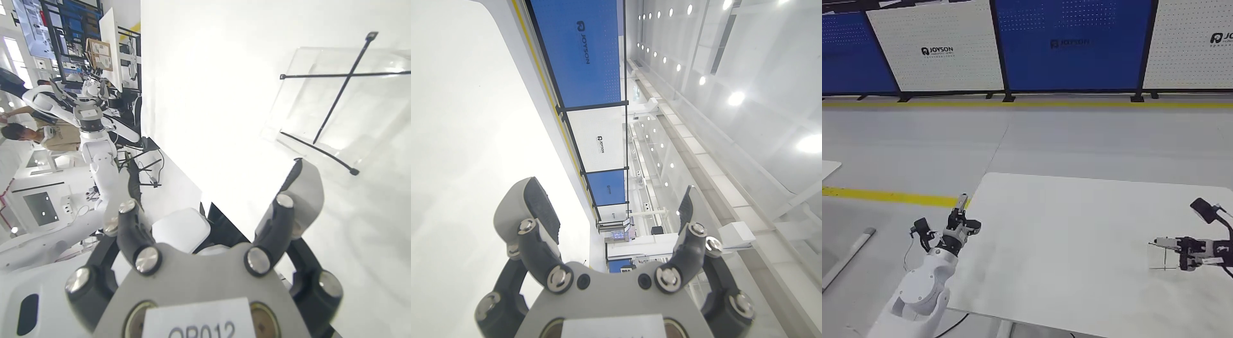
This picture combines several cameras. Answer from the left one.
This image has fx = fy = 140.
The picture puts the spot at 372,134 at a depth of 13.3 cm.
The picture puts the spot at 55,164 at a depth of 376.7 cm.
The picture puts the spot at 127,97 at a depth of 215.8 cm.
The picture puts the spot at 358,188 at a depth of 14.6 cm.
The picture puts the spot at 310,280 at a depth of 6.8 cm.
